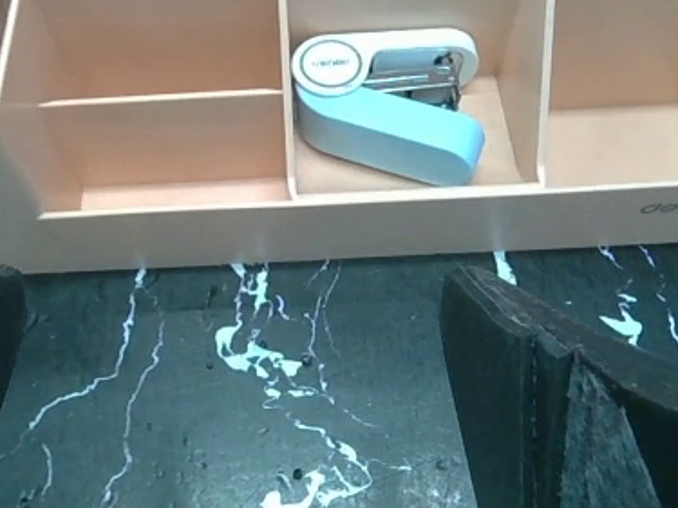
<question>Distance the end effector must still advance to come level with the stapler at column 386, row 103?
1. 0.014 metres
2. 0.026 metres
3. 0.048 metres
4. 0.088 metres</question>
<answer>4. 0.088 metres</answer>
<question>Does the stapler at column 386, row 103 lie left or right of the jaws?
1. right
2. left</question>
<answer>1. right</answer>
